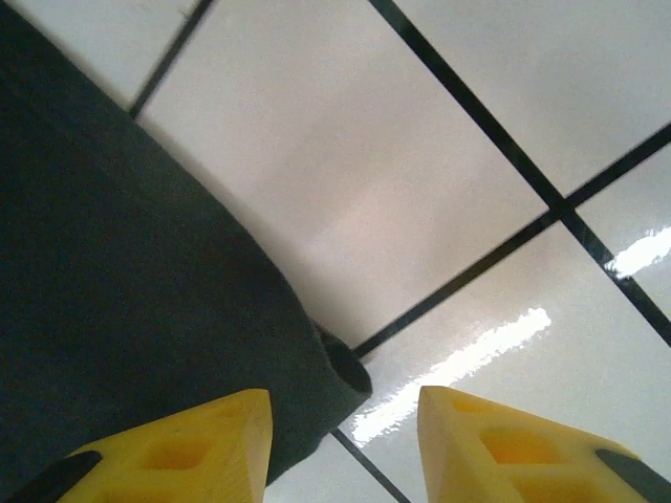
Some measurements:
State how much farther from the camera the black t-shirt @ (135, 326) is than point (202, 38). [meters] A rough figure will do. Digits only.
0.03

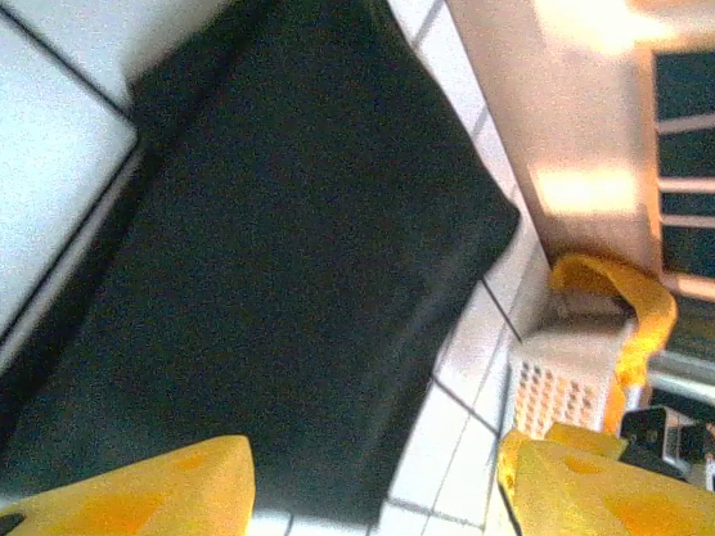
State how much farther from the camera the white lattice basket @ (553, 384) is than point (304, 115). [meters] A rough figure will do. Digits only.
0.27

